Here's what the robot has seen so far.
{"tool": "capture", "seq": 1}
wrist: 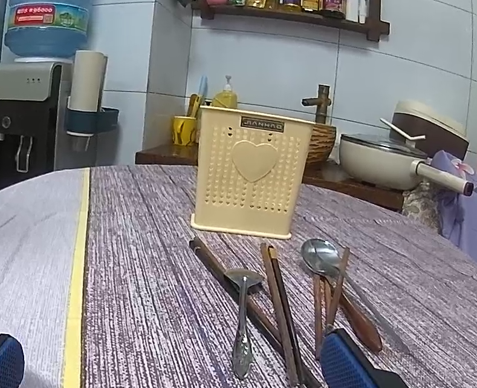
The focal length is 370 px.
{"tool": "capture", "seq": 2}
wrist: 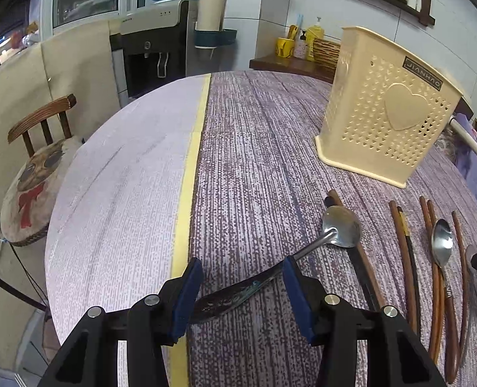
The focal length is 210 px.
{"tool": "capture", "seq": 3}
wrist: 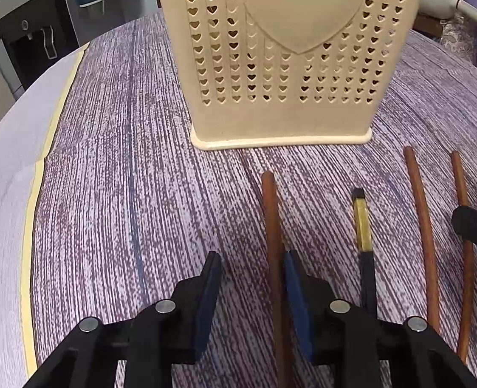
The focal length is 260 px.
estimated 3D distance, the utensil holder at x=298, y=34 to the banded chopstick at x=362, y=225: 11 centimeters
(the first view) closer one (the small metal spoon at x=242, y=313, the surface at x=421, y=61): the small metal spoon at x=242, y=313
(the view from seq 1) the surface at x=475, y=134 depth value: 133 centimeters
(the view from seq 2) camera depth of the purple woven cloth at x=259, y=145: 22 centimeters
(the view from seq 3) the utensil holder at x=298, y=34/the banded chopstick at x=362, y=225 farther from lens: the banded chopstick
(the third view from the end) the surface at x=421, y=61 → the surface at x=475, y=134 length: 37 centimeters
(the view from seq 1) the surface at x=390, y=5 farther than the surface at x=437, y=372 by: 105 centimeters
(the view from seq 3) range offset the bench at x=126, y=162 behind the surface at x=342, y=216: 3 centimeters
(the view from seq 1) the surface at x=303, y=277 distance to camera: 38 centimeters
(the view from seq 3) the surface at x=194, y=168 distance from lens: 16 centimeters
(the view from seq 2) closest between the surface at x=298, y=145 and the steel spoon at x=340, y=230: the steel spoon at x=340, y=230
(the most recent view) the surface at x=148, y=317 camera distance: 7 centimeters
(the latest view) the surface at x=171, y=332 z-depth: 7 centimeters
